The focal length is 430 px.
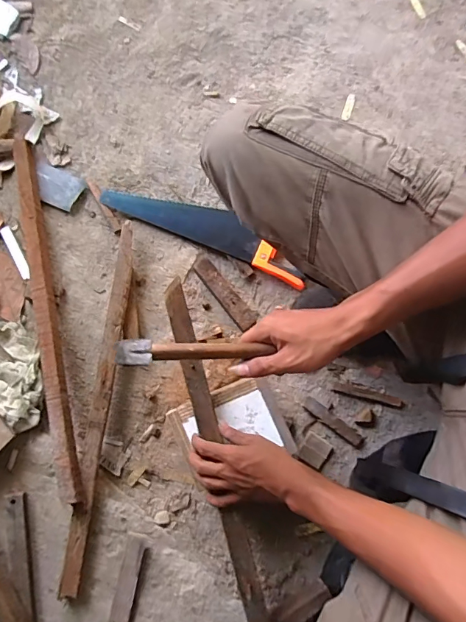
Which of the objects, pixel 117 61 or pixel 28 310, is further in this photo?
pixel 117 61

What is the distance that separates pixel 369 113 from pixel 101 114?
0.519 metres

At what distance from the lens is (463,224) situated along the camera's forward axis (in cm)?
41.6

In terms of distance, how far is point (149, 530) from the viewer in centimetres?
66.3

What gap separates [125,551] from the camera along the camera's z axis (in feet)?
2.123

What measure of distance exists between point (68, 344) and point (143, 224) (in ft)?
0.849

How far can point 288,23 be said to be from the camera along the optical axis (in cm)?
90.4

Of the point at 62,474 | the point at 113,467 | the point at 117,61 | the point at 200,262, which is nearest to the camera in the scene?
the point at 62,474

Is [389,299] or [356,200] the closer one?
[389,299]

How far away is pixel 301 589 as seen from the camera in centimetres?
68.4

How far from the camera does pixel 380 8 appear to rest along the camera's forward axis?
0.894 meters

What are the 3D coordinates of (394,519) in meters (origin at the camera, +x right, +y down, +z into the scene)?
(0.153, 0.202, 0.439)

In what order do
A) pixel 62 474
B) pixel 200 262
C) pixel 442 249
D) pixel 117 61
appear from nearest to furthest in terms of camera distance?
pixel 442 249, pixel 62 474, pixel 200 262, pixel 117 61

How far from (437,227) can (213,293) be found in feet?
1.273

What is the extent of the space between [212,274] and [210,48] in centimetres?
48.6

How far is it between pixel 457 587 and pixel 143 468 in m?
0.468

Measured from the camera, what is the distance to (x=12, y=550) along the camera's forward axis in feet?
1.987

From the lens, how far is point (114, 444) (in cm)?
69.5

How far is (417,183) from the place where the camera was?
1.501 feet

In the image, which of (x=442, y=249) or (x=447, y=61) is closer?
(x=442, y=249)

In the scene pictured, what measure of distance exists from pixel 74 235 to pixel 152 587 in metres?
0.597

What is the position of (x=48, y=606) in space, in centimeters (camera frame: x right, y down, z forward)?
(-28.0, 44.4, 61.5)

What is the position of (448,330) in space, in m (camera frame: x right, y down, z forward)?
(0.217, 0.020, 0.472)
